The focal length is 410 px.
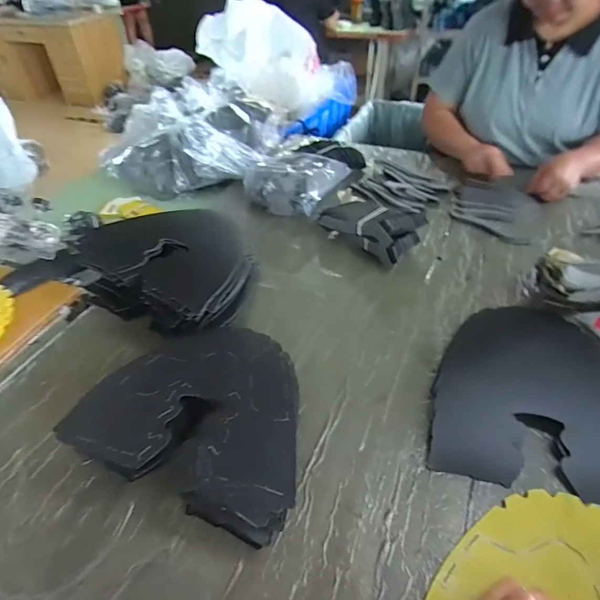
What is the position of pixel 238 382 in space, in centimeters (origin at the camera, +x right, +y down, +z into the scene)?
(-7.5, 10.0, 49.9)

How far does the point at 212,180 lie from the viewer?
104.6 centimetres

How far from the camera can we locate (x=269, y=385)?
49.1 centimetres

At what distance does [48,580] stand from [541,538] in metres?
0.500

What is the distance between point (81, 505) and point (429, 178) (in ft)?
3.148

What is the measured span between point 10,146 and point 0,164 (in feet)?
0.530

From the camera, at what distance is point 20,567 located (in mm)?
411

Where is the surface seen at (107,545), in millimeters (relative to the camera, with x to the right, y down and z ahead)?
(-201, 257, 430)

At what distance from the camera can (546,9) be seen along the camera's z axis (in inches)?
34.10

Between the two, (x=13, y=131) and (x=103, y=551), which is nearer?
(x=103, y=551)

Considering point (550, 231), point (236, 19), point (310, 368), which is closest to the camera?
point (310, 368)

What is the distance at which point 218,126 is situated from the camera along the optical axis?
1.012m

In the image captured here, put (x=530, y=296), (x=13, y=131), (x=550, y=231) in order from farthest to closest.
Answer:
(x=13, y=131), (x=550, y=231), (x=530, y=296)

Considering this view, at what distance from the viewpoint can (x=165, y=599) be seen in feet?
1.299

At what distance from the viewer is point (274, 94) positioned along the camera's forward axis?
1.512 meters

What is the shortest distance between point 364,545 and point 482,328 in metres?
0.387

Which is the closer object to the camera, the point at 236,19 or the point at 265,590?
the point at 265,590

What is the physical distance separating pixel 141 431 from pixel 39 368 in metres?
0.258

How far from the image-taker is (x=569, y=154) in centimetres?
95.9

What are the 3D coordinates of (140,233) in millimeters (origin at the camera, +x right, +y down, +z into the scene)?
(-265, -111, 682)

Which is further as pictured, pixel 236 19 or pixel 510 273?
pixel 236 19

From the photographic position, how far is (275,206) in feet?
2.921

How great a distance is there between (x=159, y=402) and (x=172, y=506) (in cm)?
11.5
